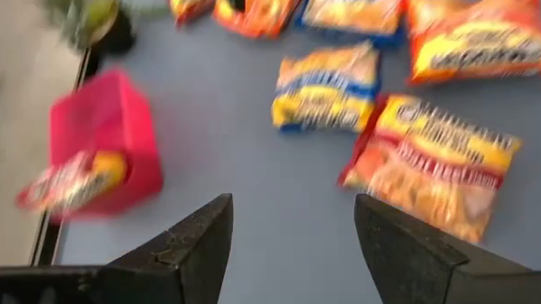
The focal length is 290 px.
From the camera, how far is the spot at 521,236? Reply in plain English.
About 10.0 inches from the camera.
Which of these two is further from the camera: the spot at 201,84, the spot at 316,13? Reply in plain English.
I'd go with the spot at 201,84.
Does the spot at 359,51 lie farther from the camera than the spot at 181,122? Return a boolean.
false
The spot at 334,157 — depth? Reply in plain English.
13.0 inches, roughly.
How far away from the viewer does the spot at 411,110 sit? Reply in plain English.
Approximately 11.0 inches.
